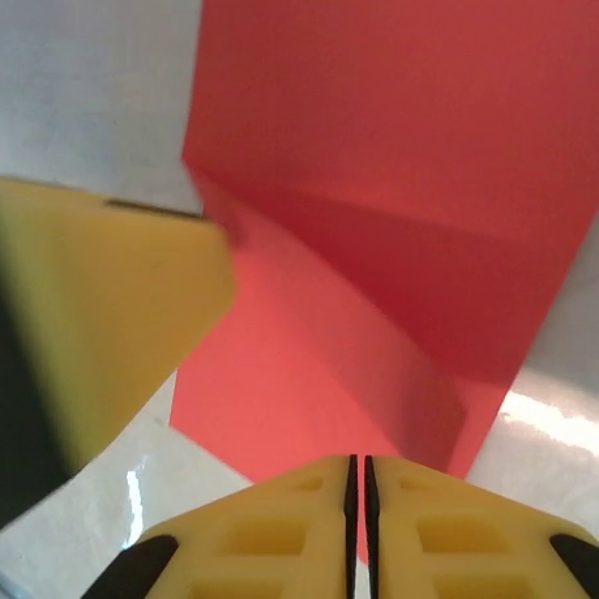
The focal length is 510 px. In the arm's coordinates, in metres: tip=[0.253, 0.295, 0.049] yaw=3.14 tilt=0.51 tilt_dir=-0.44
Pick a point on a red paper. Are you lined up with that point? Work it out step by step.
Red paper: pixel (432, 125)
Going straight down, the gripper lands at: (430, 395)
Offset right in the image ≈ -0.001 m
Offset up in the image ≈ 0.063 m
Image right, in the arm's axes = (cos(yaw), sin(yaw)) = (cos(3.14), sin(3.14)) = (-1.000, 0.002)
Image up, in the arm's axes = (-sin(yaw), cos(yaw)) = (-0.002, -1.000)
Move = offset right × image right + offset up × image up = -0.001 × (-1.000, 0.002) + 0.063 × (-0.002, -1.000) = (0.001, -0.063) m
Target = tip + move = (0.253, 0.295) + (0.001, -0.063) = (0.254, 0.232) m
Length of the move = √(0.001² + (-0.063)²) = 0.063 m
Lined up (within 0.02 m)? 0.063 ≥ 0.02, so no
